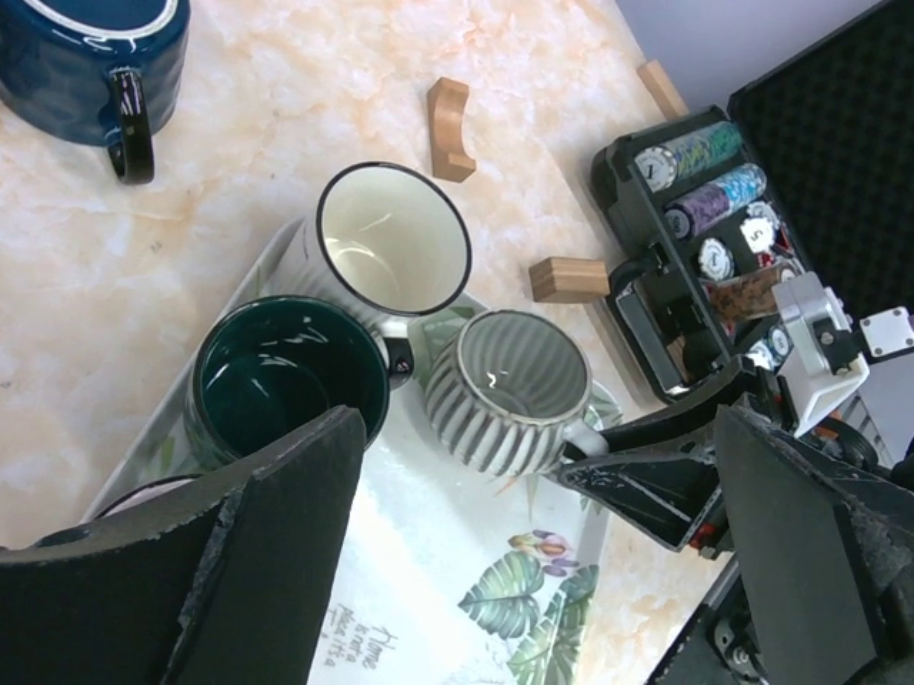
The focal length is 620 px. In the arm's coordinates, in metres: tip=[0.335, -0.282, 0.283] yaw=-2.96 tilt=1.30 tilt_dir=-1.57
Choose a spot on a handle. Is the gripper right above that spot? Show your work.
Handle: at (129, 153)
Where the gripper would land: (274, 514)
Error right in the image ~ -0.111 m
Error up in the image ~ 0.168 m
Image right, in the arm's axes = (cos(yaw), sin(yaw)) = (cos(-2.96), sin(-2.96)) = (-0.984, -0.181)
Image up, in the arm's axes = (-sin(yaw), cos(yaw)) = (0.181, -0.984)
Move = error right * image right + error up * image up = -0.111 * (-0.984, -0.181) + 0.168 * (0.181, -0.984) = (0.140, -0.145) m
Target = tip + move = (0.335, -0.282) + (0.140, -0.145) = (0.475, -0.427) m
Distance to move = sqrt(0.140**2 + (-0.145)**2) = 0.202 m
Lined up (within 0.02 m)? 0.202 >= 0.02, so no
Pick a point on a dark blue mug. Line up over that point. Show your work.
Dark blue mug: at (70, 50)
Where the gripper would land: (274, 514)
Error right in the image ~ -0.140 m
Error up in the image ~ 0.188 m
Image right, in the arm's axes = (cos(yaw), sin(yaw)) = (cos(-2.96), sin(-2.96)) = (-0.984, -0.181)
Image up, in the arm's axes = (-sin(yaw), cos(yaw)) = (0.181, -0.984)
Move = error right * image right + error up * image up = -0.140 * (-0.984, -0.181) + 0.188 * (0.181, -0.984) = (0.172, -0.160) m
Target = tip + move = (0.335, -0.282) + (0.172, -0.160) = (0.507, -0.442) m
Distance to move = sqrt(0.172**2 + (-0.160)**2) = 0.235 m
Lined up to begin with (within 0.02 m)? 0.235 >= 0.02, so no
